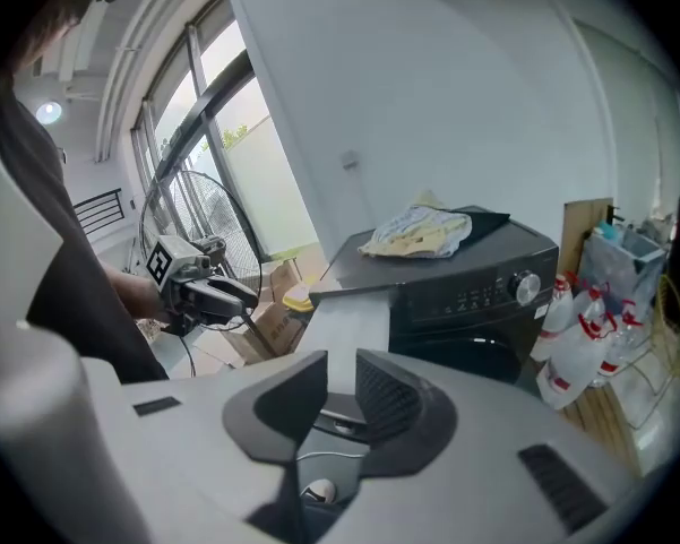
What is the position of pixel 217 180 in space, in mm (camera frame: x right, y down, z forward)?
(-1429, -1062, 1586)

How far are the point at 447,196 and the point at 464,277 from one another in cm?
78.4

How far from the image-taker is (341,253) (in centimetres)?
62.7

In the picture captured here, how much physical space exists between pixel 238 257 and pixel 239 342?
1287 millimetres

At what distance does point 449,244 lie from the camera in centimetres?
34.9

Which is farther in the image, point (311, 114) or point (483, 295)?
point (311, 114)

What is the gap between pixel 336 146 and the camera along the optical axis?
33.87 inches

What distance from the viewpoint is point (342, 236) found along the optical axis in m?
1.145

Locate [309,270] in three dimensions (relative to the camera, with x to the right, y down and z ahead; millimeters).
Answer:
(-310, -11, 1708)

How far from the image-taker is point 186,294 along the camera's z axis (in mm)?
211

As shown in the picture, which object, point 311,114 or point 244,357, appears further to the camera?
point 244,357

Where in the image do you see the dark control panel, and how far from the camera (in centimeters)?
(476, 296), 28.5 centimeters

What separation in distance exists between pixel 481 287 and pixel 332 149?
1021 mm

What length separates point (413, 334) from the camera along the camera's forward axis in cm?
36.4

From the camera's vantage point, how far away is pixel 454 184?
30.44 inches

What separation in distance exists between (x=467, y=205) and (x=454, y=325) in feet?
2.746

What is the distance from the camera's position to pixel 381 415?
8.2cm

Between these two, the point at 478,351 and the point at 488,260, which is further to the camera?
the point at 478,351
